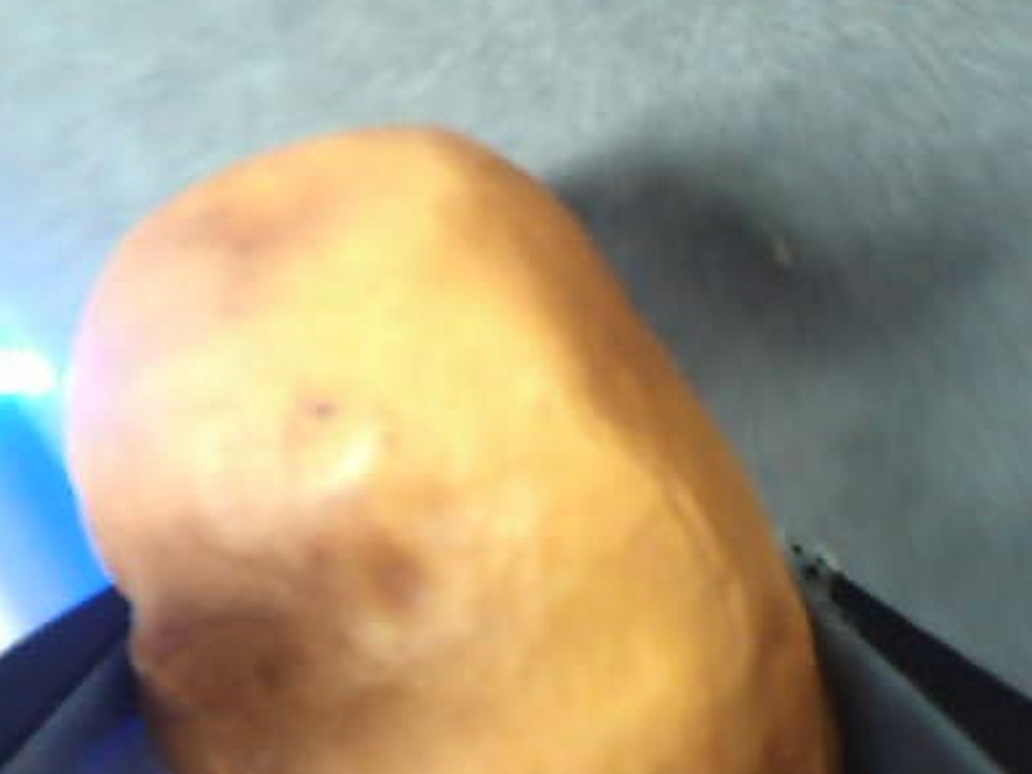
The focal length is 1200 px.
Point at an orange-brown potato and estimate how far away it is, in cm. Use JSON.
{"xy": [472, 631], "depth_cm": 8.2}
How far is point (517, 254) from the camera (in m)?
0.095
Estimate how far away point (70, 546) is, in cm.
18.7
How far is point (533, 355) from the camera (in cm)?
8.9
